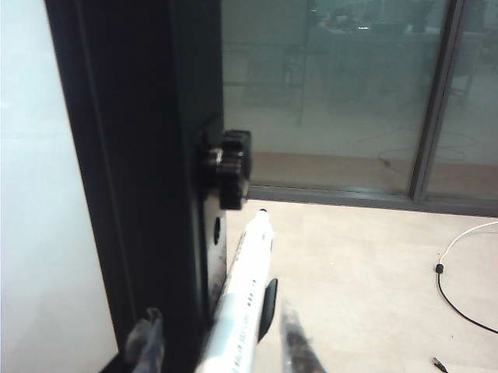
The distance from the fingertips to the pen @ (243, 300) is 1.8 cm.
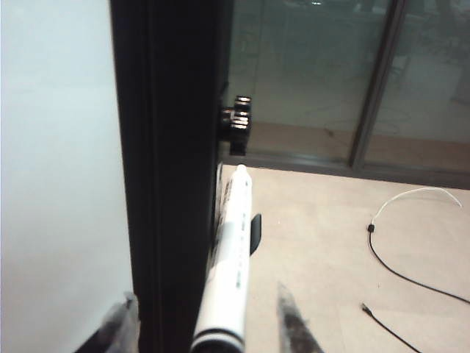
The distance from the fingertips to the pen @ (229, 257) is 2.8 cm.
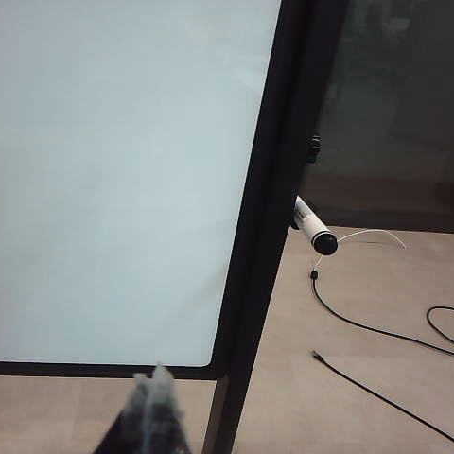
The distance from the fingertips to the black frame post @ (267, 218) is 23.1 cm.
